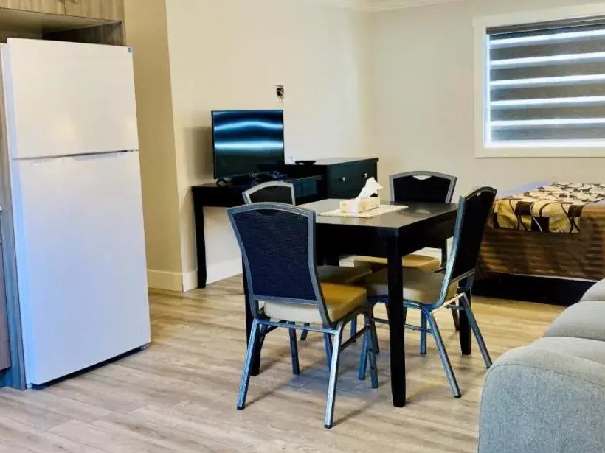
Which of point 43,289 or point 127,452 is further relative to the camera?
point 43,289

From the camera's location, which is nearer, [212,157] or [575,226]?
[575,226]

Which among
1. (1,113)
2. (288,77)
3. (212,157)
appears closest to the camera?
(1,113)

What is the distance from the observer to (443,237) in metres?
3.40

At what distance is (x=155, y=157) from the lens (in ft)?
17.1

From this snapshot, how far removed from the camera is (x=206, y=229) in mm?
5386

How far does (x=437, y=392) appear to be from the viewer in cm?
318

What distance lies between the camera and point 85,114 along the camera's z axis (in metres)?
3.53

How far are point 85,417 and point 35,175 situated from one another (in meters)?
1.14

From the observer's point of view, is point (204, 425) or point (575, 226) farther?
point (575, 226)

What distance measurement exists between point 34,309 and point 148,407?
76cm

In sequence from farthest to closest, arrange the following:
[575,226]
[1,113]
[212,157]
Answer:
[212,157] > [575,226] > [1,113]

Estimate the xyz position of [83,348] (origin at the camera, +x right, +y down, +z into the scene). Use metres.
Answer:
(-1.12, 0.62, 3.61)

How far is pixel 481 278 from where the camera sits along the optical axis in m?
4.70

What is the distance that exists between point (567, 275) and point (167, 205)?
2.82 metres

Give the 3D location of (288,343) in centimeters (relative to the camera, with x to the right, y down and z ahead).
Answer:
(-8, 66, 400)

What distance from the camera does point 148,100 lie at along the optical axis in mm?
5162

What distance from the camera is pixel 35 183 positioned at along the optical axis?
3.33 m

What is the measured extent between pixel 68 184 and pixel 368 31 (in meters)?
4.65

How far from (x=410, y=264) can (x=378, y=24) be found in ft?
13.9

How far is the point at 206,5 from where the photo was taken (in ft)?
17.3

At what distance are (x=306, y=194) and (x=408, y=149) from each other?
2.19 metres

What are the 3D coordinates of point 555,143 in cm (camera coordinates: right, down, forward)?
(237, -78, 655)
